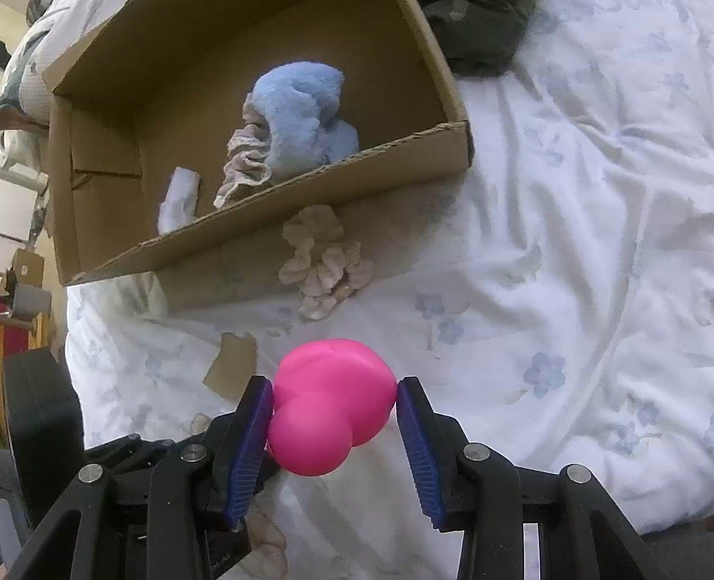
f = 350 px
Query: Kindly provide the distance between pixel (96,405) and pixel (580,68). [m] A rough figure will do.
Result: 0.52
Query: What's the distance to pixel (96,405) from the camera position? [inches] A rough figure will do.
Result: 11
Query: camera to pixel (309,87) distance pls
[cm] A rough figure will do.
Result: 14
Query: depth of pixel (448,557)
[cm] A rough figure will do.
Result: 15
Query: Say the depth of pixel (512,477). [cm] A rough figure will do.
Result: 6
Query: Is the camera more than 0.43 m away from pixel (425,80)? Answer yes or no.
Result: No.
